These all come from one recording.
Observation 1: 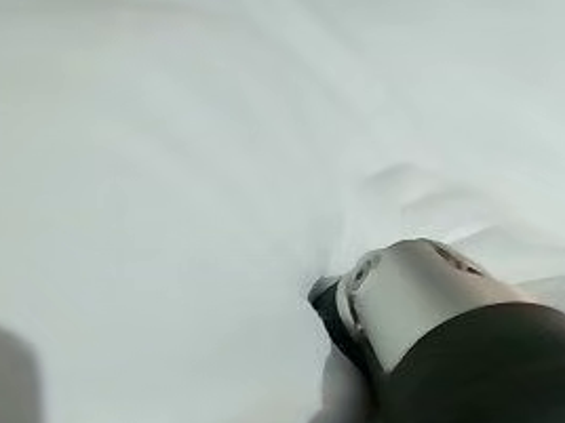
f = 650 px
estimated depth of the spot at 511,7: 0.501 meters
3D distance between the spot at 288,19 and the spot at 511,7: 0.219 meters
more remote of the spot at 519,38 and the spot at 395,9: The spot at 519,38
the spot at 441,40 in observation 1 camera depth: 0.430 meters
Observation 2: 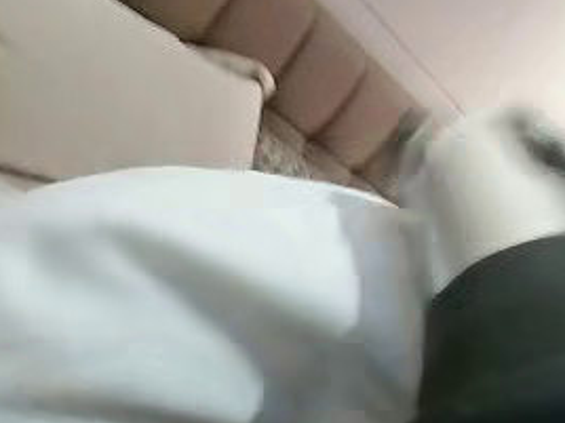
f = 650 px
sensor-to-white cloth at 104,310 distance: 0.079 meters
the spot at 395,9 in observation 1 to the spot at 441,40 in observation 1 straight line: 0.036 meters
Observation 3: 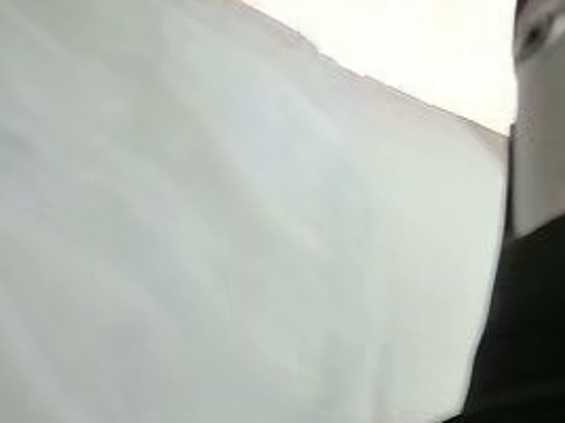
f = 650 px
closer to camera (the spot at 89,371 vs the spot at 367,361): The spot at 89,371
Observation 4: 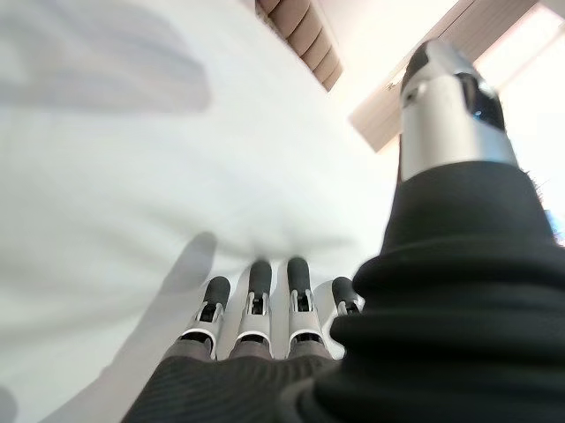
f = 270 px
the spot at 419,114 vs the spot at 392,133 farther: The spot at 392,133
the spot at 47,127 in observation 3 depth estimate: 0.444 meters
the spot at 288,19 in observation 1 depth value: 0.354 meters
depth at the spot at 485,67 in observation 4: 2.713 meters
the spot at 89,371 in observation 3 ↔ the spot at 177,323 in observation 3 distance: 0.057 meters
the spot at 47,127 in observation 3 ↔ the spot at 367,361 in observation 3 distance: 0.263 meters
